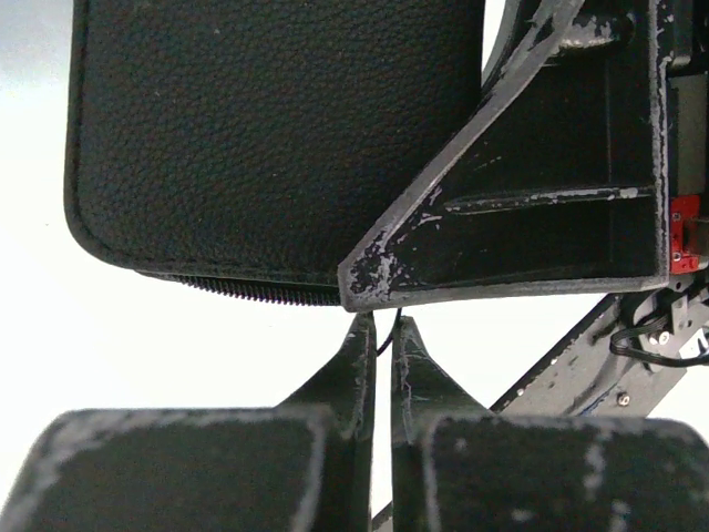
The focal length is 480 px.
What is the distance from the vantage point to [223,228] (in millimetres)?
120

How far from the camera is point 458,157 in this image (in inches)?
4.23

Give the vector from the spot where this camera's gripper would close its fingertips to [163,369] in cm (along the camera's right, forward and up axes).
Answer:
(-9.6, 7.4, -2.8)

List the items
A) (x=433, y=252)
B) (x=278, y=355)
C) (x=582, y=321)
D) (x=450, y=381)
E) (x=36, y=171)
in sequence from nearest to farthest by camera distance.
(x=450, y=381) < (x=433, y=252) < (x=36, y=171) < (x=278, y=355) < (x=582, y=321)

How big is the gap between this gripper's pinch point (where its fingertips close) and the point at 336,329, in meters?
0.105

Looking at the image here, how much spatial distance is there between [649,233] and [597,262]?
0.015 meters

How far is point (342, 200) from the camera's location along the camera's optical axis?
0.400 feet

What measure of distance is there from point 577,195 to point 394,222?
0.141 ft

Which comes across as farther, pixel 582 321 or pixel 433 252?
pixel 582 321

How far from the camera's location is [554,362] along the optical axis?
315 mm

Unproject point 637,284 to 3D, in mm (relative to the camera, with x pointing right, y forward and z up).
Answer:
(67, 107, -4)

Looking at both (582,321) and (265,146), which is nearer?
(265,146)

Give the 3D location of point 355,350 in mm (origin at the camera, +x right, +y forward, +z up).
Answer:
(0, 109, -19)

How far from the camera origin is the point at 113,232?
12.0cm

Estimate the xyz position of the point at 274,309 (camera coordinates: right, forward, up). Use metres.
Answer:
(-0.039, 0.237, -0.021)

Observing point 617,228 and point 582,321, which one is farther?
point 582,321

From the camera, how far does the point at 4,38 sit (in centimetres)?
17.7

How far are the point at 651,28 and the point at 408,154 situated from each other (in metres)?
0.059

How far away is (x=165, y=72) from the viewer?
0.386ft

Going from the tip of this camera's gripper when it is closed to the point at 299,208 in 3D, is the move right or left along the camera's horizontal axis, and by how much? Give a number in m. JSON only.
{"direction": "left", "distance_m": 0.023}

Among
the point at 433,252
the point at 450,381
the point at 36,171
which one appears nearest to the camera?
the point at 450,381

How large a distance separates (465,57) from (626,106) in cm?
4.1

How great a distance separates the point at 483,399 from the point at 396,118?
230 mm

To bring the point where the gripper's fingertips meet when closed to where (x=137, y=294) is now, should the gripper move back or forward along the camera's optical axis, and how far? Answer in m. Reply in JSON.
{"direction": "forward", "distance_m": 0.063}

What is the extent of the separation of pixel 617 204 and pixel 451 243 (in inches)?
1.57

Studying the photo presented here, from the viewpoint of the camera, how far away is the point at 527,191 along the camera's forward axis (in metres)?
0.109

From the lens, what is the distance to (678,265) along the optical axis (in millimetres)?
110
